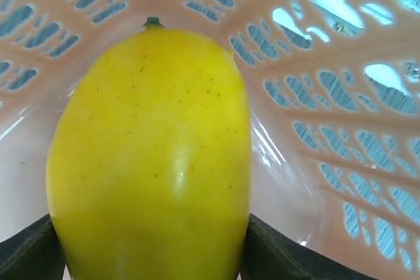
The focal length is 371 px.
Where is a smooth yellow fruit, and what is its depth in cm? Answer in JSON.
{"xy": [154, 182], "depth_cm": 10.6}
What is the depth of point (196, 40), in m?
0.12
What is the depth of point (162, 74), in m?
0.11
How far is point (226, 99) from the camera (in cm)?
11.3
